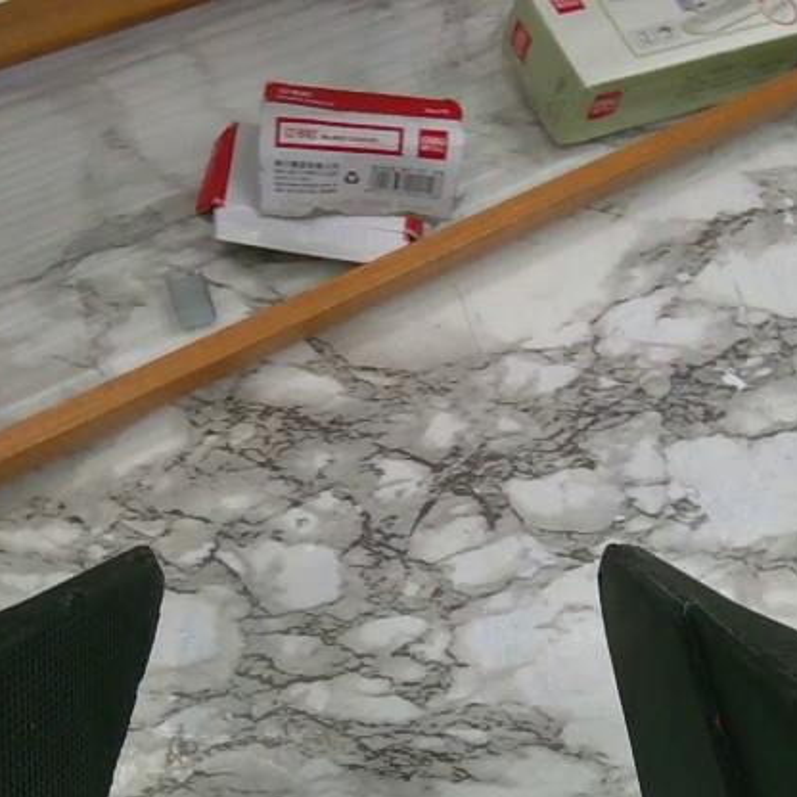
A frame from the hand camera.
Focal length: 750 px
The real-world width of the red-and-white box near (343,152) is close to 1.6in.
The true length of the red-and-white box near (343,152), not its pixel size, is 2.7in.
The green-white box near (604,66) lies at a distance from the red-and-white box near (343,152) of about 4.3in.
